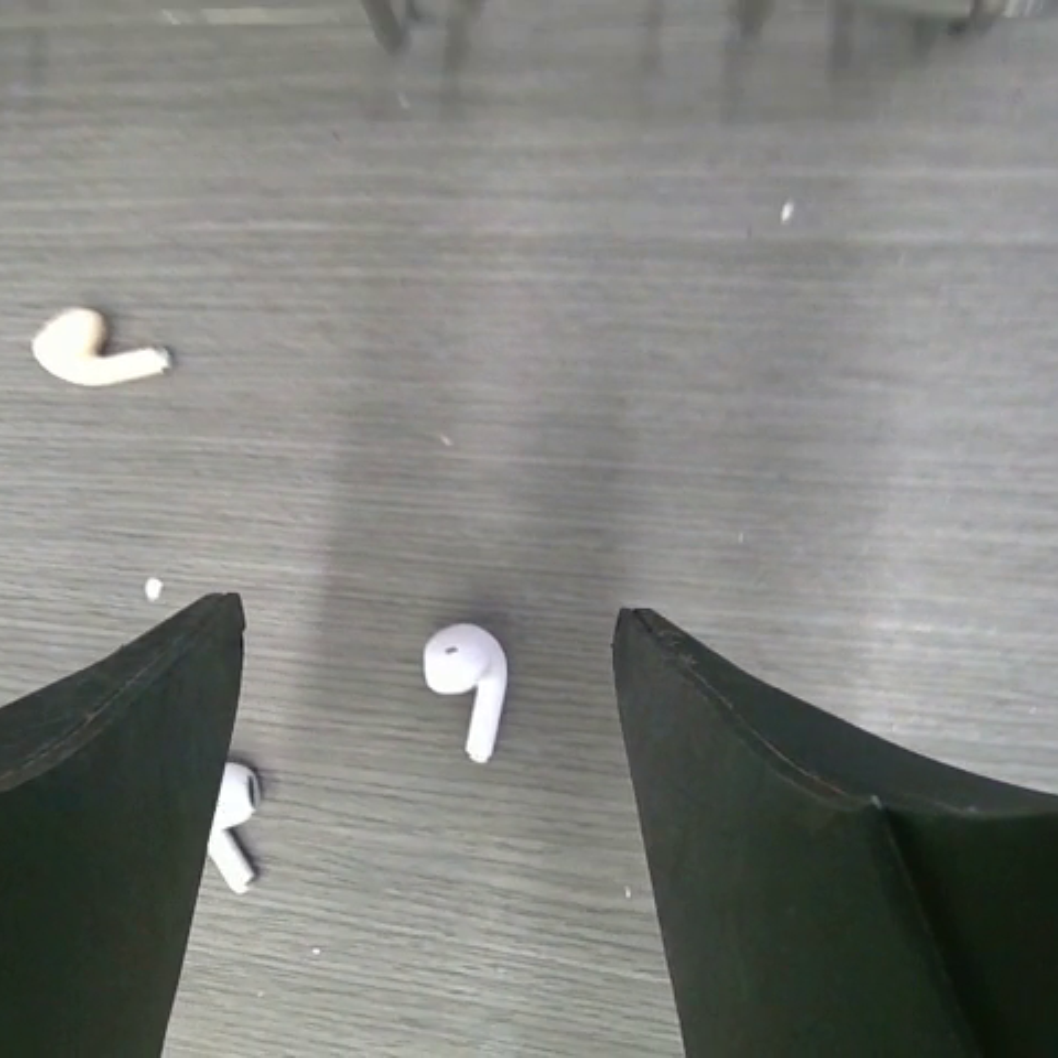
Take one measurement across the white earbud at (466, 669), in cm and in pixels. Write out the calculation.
True size ≈ 2.5 cm
Endpoints: (444, 629), (498, 724)
Size in the image = √((498 - 444)² + (724 - 629)²) = 109 px
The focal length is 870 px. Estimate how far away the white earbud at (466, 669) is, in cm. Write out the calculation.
Distance = focal length · true size / size in the image = 870 · 2.5 / 109 = 20.0 cm
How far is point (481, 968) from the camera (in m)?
0.199
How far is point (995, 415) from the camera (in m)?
0.183
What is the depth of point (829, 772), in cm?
7.7
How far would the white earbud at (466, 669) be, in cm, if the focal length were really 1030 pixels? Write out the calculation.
Distance = focal length · true size / size in the image = 1030 · 2.5 / 109 = 23.6 cm
